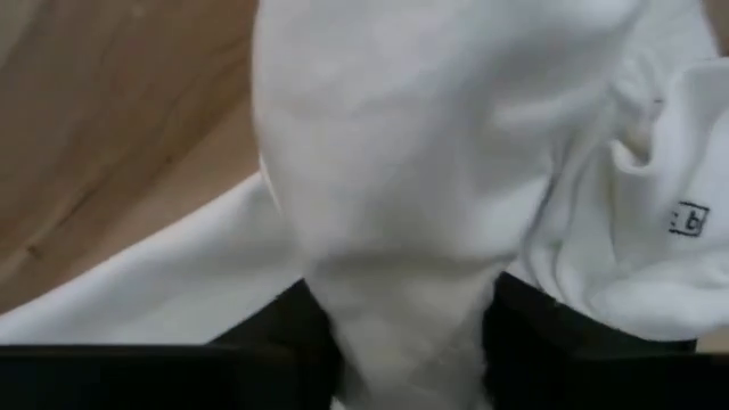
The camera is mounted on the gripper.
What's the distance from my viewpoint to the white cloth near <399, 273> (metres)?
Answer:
The distance from the camera to the white cloth near <399, 273> is 0.075 metres.
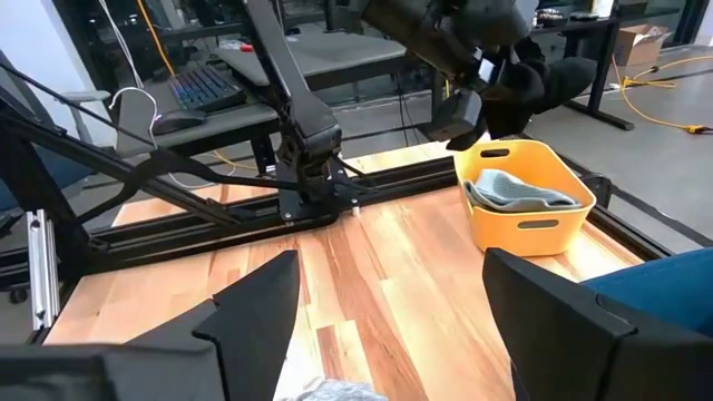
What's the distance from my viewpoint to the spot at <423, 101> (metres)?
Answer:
The distance from the camera to the spot at <423, 101> is 3.369 metres.
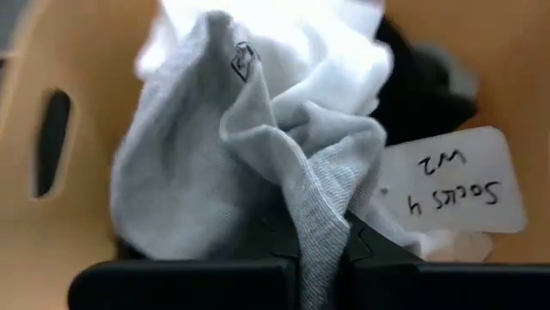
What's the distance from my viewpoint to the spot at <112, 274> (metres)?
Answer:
The distance from the camera to the spot at <112, 274> is 0.035 metres.
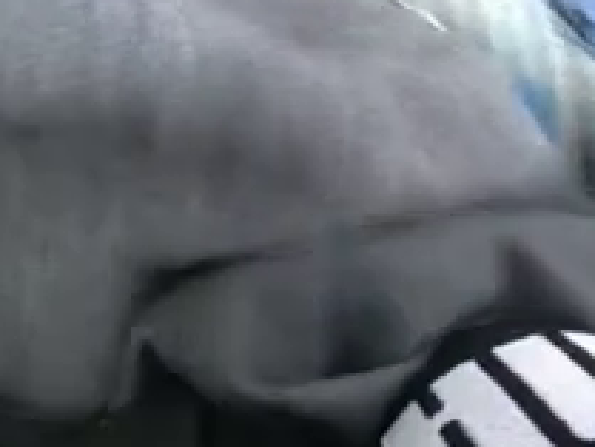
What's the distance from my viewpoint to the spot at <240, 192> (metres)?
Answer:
The distance from the camera to the spot at <240, 192> is 0.105 metres.
